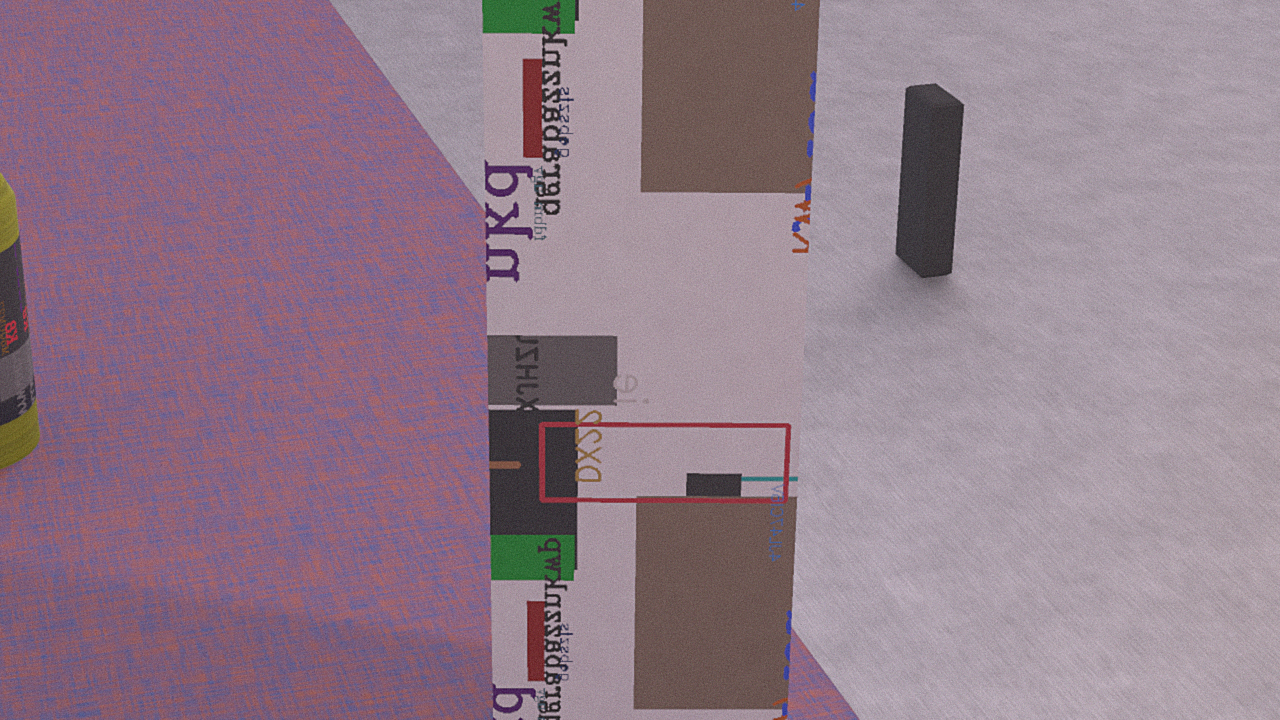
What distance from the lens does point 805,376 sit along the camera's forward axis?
2549 millimetres

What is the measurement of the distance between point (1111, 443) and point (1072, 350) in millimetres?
222

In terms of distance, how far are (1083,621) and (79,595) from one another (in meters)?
1.51

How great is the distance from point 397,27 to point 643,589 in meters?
3.28

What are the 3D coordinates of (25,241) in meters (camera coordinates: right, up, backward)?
(-0.241, 0.046, -0.946)

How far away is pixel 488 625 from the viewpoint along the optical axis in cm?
69.0

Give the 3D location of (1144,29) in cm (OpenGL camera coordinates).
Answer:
(77.2, 50.5, -368.9)

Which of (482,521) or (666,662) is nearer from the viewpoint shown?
(666,662)

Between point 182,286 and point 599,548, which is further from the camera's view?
point 182,286

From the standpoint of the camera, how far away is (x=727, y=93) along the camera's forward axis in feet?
1.31

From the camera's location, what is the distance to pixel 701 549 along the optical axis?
0.44 m

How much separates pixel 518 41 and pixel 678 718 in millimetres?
135

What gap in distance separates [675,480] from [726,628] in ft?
0.11

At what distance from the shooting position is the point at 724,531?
1.426 ft

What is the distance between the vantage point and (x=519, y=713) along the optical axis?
45.0cm

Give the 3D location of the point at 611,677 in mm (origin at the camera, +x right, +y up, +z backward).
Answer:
(-5, -59, -447)

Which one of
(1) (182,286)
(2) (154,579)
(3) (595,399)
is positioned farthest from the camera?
(1) (182,286)

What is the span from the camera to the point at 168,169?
102.1 cm

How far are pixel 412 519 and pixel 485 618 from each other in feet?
0.21

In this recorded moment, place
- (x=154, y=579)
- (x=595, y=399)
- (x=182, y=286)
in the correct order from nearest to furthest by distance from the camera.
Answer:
(x=595, y=399) → (x=154, y=579) → (x=182, y=286)

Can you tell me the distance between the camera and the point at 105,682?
0.66 m

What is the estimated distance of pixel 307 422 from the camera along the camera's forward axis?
806 mm

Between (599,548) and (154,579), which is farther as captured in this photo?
(154,579)
